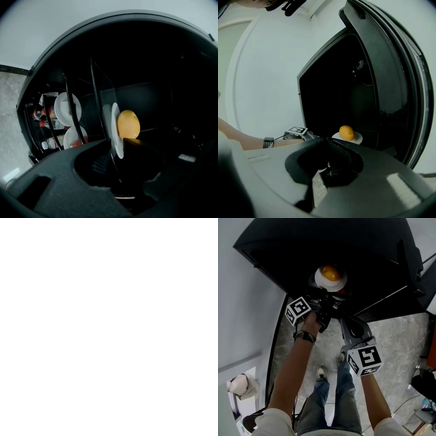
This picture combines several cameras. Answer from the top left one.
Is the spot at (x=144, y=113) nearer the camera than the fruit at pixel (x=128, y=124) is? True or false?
false

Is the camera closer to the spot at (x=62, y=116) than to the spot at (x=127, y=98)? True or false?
true

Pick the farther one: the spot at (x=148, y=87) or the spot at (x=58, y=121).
the spot at (x=58, y=121)

